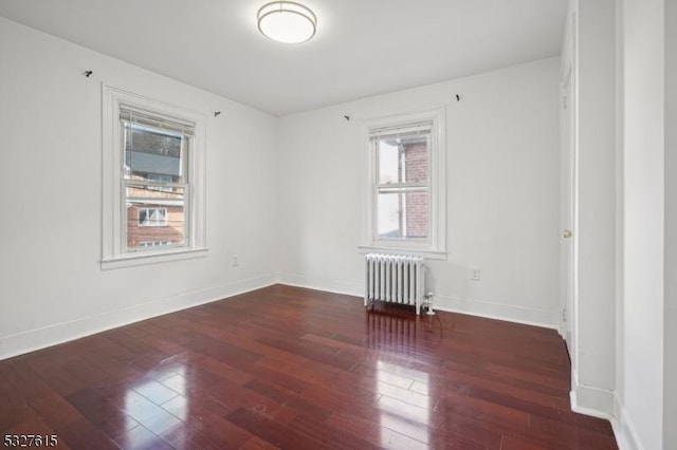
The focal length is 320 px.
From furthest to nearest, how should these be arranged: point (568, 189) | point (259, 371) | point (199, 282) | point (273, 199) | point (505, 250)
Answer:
point (273, 199), point (199, 282), point (505, 250), point (568, 189), point (259, 371)

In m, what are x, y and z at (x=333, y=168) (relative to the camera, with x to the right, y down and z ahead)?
(-0.07, -0.77, 4.41)

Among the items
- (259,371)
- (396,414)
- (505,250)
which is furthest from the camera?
(505,250)

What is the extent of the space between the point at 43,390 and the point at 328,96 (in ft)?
12.3

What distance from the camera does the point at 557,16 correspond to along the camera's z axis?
240 cm

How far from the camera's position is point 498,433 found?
1594mm

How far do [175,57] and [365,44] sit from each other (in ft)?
5.90

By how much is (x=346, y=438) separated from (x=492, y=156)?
2922 mm

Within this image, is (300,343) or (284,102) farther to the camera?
(284,102)

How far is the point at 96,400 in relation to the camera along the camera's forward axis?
188cm

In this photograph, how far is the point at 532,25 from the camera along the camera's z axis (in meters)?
2.52

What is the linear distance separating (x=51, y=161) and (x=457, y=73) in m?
3.84

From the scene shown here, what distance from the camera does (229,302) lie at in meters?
3.94

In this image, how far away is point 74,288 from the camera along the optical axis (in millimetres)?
2826

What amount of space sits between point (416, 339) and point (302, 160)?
297 centimetres

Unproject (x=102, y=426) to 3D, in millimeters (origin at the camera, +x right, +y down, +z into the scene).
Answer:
(-1214, 1035, 1657)

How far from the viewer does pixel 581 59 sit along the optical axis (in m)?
1.72

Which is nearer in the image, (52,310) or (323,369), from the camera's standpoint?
(323,369)

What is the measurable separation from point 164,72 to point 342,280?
3162 millimetres

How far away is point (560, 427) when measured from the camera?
5.37 ft

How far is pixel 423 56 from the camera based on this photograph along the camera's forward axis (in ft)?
9.88

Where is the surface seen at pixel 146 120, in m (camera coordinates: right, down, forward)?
(-2.01, -1.09, 3.37)
